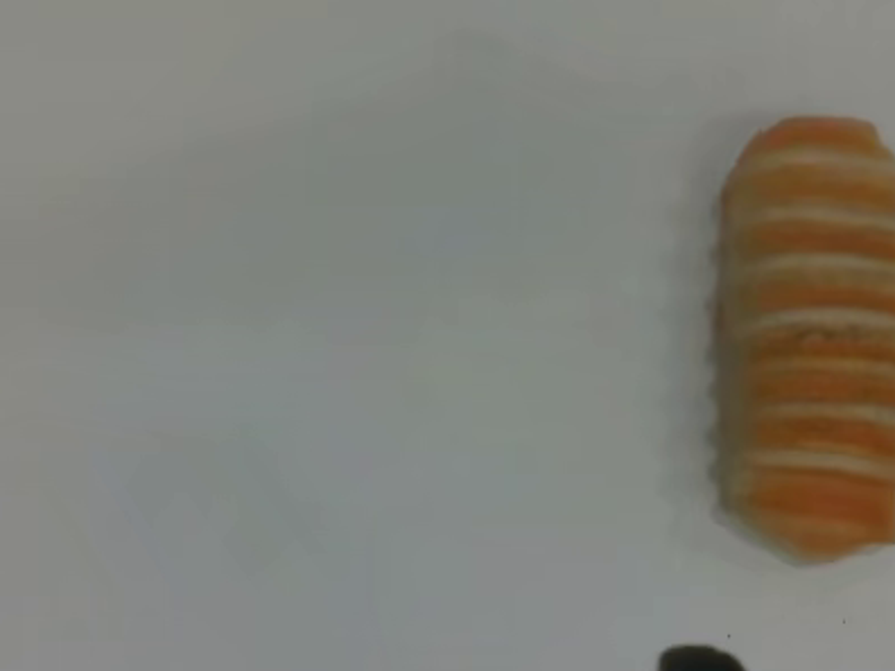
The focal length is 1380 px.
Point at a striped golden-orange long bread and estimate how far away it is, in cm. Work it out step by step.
Position in the image: (821, 382)
Endpoints: (819, 118), (819, 559)
Apparent size = 559 - 118 = 441 px
Physical size ≈ 15.0 cm
Depth = focal length * physical size / apparent size = 1380 * 15.0 / 441 = 46.9 cm
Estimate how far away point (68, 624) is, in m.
0.466
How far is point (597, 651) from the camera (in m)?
0.454
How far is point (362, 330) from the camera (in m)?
0.486
